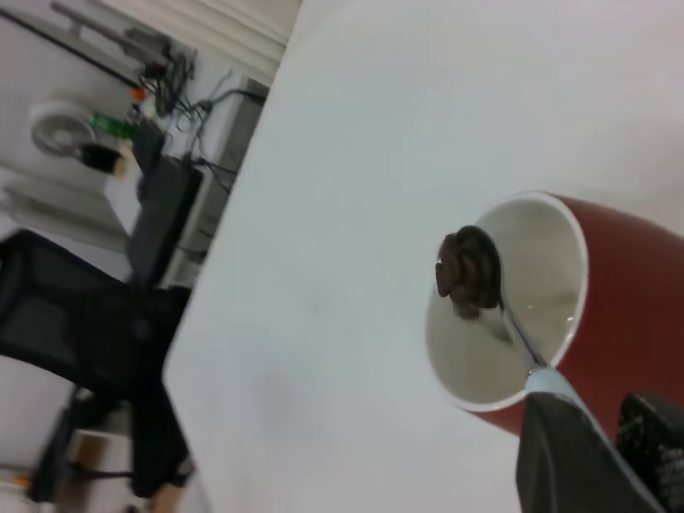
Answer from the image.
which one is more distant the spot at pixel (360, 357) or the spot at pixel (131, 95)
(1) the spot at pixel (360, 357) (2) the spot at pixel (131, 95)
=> (2) the spot at pixel (131, 95)
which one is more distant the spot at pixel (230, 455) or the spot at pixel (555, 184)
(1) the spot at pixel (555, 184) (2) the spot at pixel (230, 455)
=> (2) the spot at pixel (230, 455)
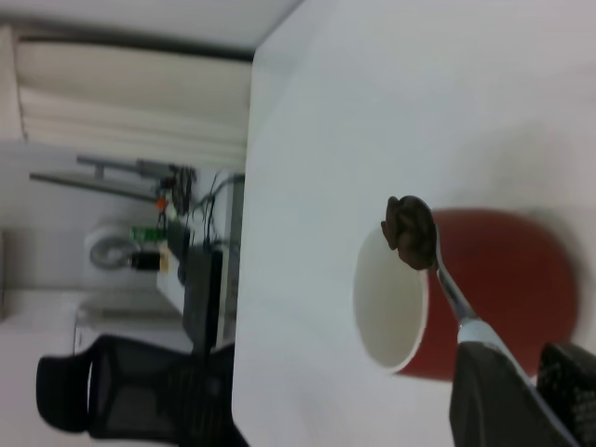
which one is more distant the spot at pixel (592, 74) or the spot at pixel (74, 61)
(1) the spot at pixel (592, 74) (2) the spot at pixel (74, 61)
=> (2) the spot at pixel (74, 61)
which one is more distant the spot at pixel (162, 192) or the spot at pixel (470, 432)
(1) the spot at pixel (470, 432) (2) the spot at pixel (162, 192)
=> (2) the spot at pixel (162, 192)
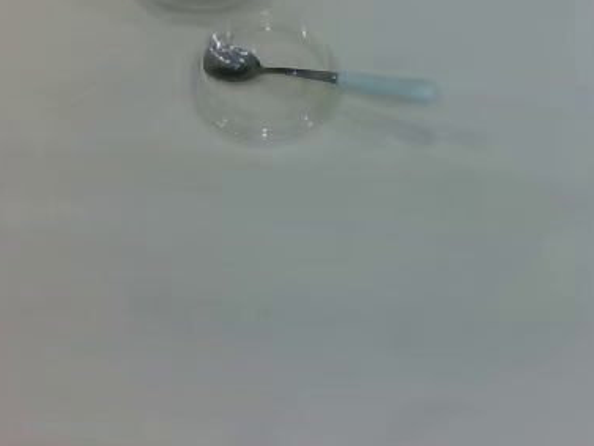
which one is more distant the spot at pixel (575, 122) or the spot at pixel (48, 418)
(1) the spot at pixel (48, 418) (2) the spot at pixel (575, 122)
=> (2) the spot at pixel (575, 122)
